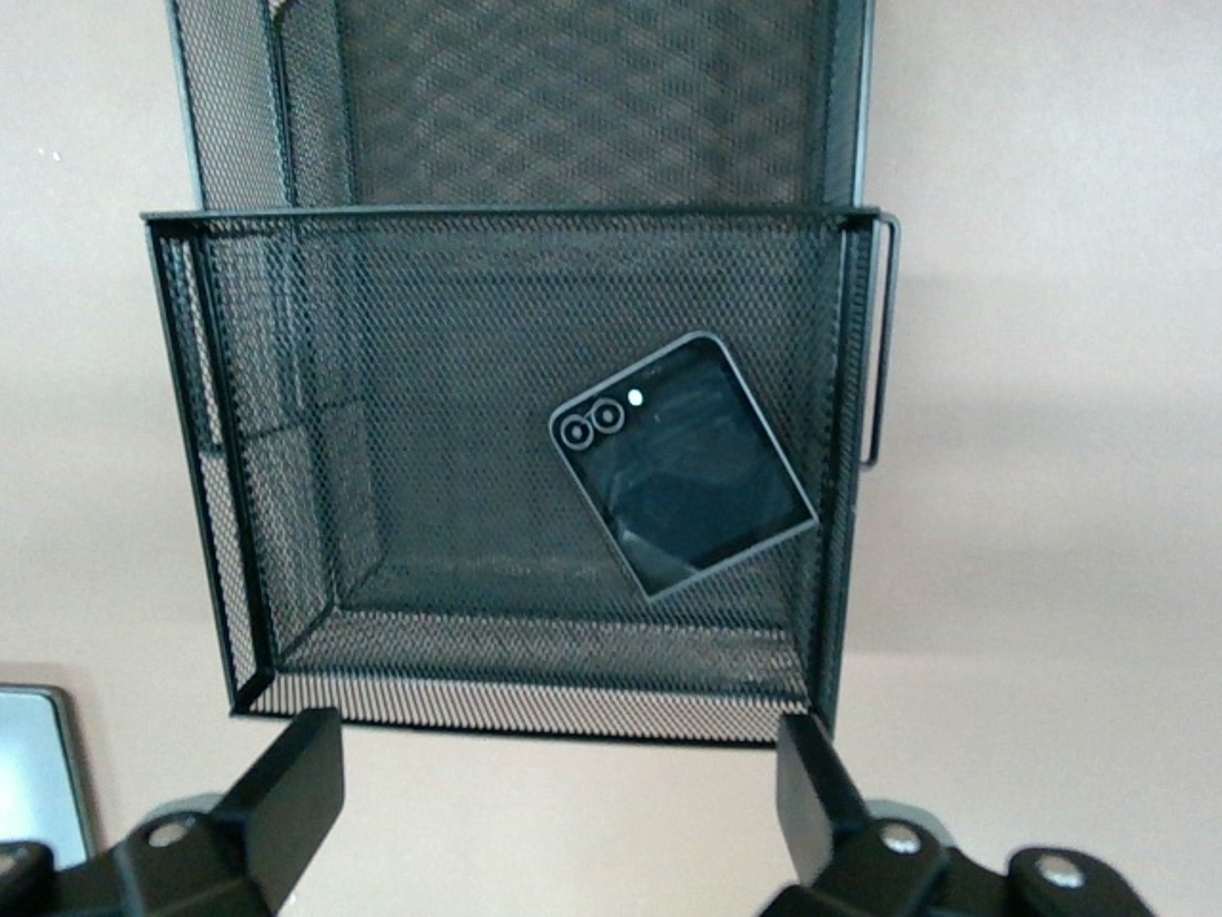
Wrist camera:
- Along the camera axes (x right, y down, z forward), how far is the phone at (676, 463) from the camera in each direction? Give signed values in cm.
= (2.2, 0.1, 27.0)
